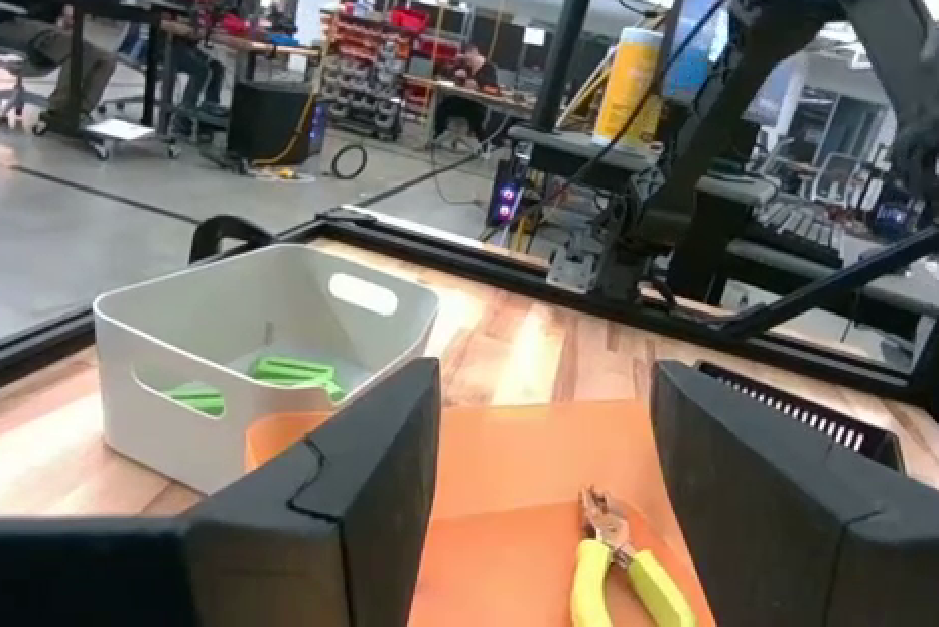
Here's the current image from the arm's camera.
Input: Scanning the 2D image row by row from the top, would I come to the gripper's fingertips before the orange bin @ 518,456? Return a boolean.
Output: true
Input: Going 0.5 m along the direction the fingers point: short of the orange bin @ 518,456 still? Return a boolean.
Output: false
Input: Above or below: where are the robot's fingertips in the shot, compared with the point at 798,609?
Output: above
